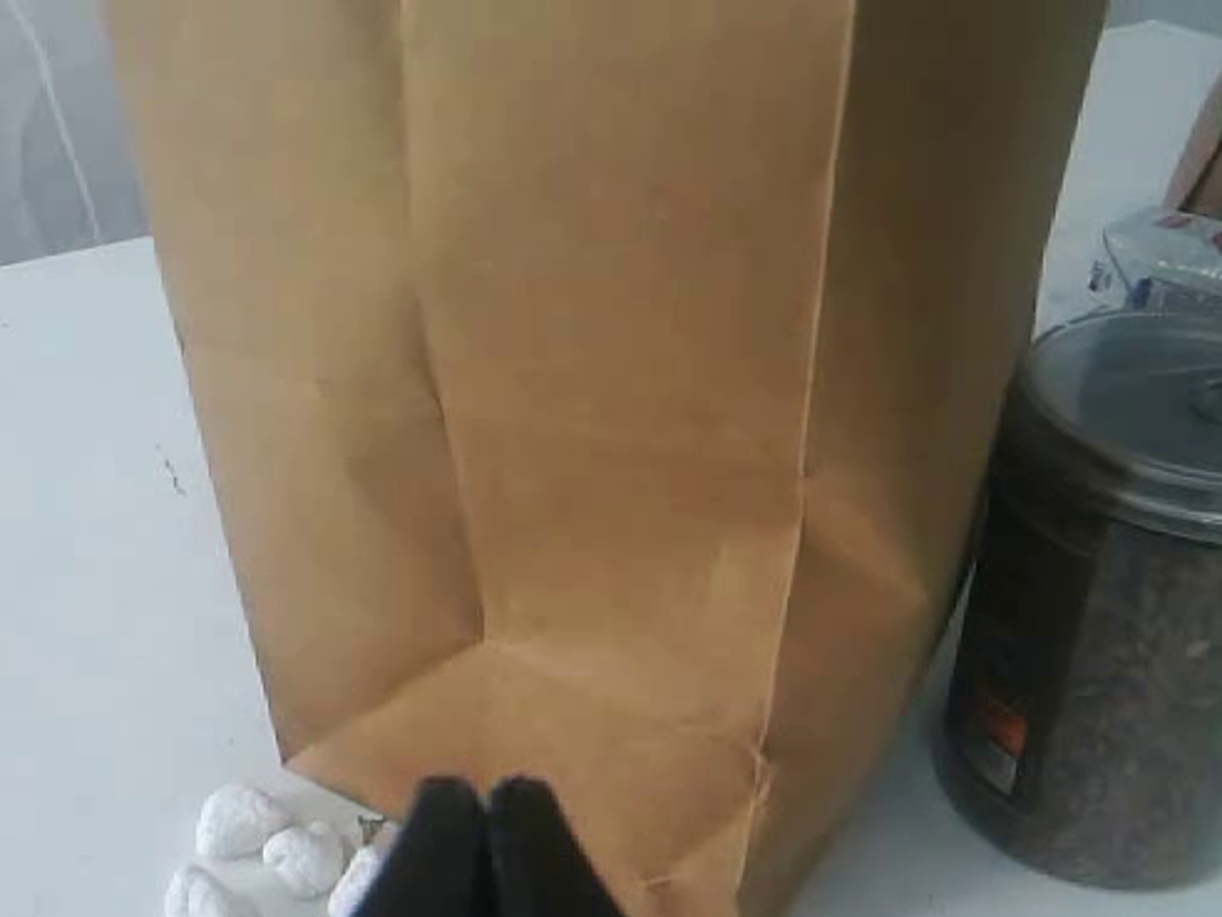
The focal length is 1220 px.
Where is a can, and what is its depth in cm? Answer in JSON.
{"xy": [1133, 625], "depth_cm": 25.4}
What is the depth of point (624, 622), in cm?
22.8
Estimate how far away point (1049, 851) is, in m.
0.30
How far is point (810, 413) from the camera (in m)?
0.18
